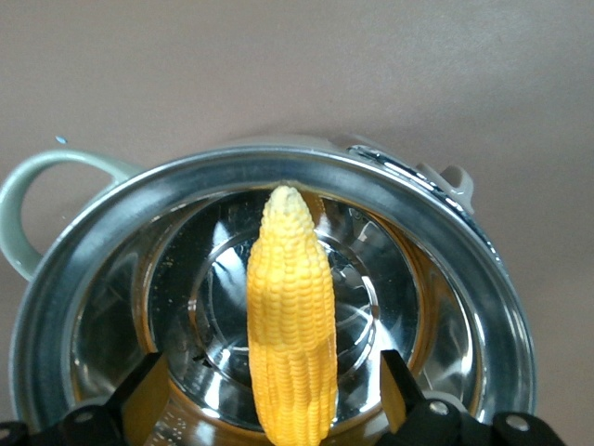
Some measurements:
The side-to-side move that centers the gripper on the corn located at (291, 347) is 7 millimeters to the right.
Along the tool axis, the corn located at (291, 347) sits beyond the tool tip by 13 millimeters.
